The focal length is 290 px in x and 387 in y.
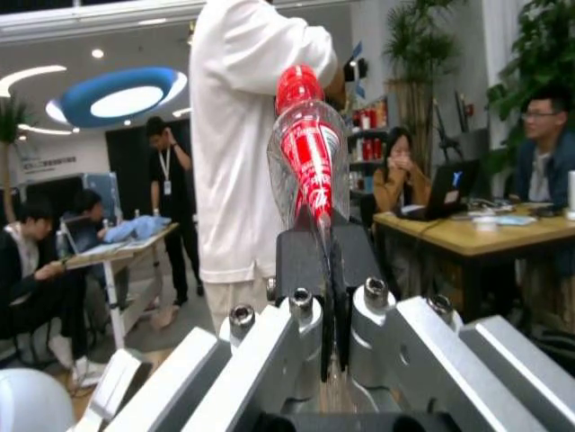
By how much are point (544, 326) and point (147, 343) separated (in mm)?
3037

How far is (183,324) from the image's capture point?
2982mm

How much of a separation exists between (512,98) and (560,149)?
0.692 m

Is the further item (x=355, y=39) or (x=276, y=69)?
(x=355, y=39)

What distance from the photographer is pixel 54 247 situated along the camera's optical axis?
2.156 metres

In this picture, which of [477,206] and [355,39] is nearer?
[477,206]

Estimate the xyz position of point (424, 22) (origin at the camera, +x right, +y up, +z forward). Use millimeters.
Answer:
(1589, 1673, 3290)

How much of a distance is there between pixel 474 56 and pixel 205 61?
3228 mm

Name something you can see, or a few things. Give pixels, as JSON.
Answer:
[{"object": "bottle", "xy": [308, 153]}]

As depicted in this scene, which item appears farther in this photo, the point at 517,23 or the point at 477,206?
the point at 517,23

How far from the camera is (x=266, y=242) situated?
2.818 ft

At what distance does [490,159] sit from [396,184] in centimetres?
103.8

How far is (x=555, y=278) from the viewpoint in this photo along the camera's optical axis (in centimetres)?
188.8

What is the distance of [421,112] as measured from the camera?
3.469 metres

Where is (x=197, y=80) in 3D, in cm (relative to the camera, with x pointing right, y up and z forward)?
(-24.8, 29.1, 82.0)

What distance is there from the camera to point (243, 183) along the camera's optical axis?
0.855m

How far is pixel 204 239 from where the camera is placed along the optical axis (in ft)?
2.894

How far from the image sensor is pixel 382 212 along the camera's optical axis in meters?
2.059
